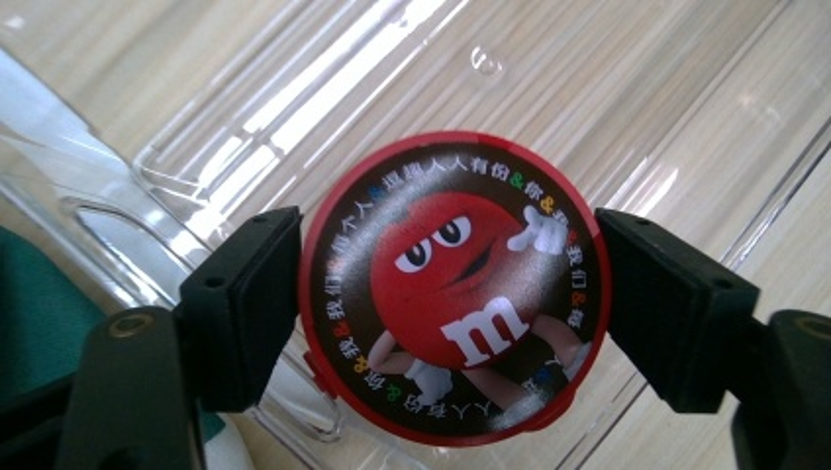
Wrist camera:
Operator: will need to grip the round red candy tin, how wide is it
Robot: around 0.055 m
